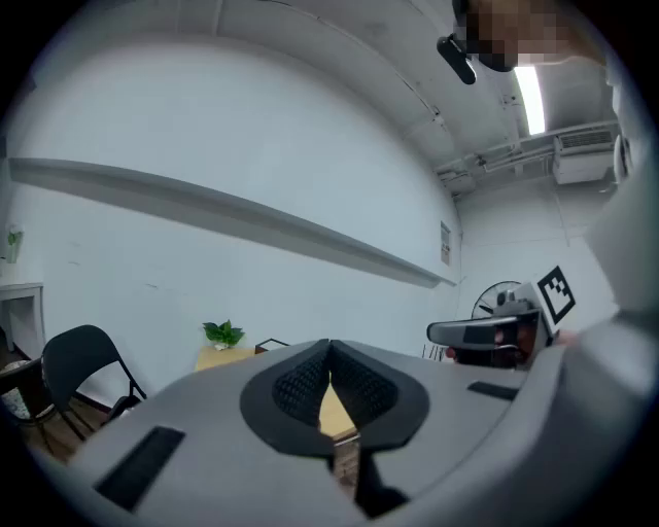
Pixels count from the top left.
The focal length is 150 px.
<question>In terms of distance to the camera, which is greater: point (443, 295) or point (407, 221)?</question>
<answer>Point (443, 295).</answer>
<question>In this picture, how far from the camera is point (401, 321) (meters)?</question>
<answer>1.51m.</answer>
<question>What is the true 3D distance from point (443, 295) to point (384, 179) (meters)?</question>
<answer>1.98m.</answer>
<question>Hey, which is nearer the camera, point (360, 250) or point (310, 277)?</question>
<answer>Point (310, 277).</answer>
